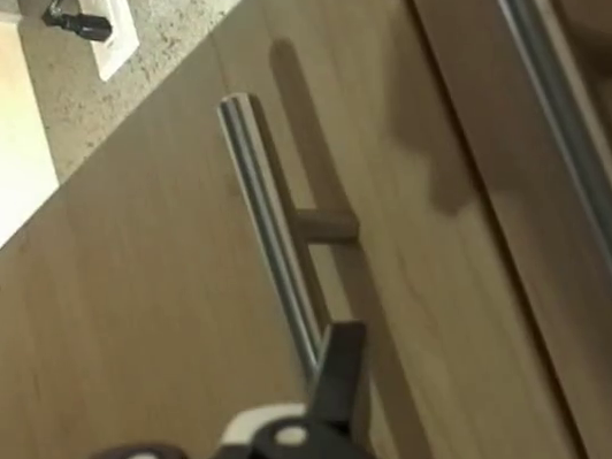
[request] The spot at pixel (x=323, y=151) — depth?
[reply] Estimated at 25.0 cm.
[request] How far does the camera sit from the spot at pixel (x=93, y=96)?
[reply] Close to 94.1 cm.
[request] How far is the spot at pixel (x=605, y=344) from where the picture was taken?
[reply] The depth is 18.0 cm.
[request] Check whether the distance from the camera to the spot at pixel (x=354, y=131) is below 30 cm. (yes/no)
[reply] yes
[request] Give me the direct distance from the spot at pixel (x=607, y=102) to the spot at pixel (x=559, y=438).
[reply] That's roughly 7.9 cm.
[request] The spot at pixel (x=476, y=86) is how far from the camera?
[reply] That's 20.7 cm.
